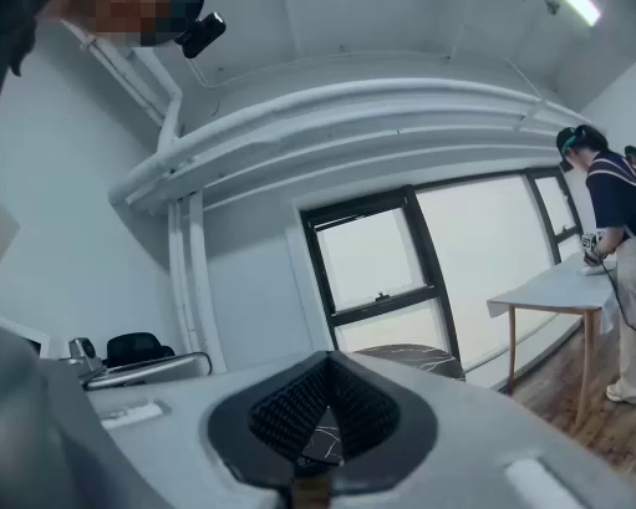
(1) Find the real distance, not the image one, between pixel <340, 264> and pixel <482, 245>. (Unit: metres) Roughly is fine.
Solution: 1.4
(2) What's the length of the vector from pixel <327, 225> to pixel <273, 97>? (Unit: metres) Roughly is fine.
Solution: 1.2
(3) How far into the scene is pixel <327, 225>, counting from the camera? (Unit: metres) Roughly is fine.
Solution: 1.5
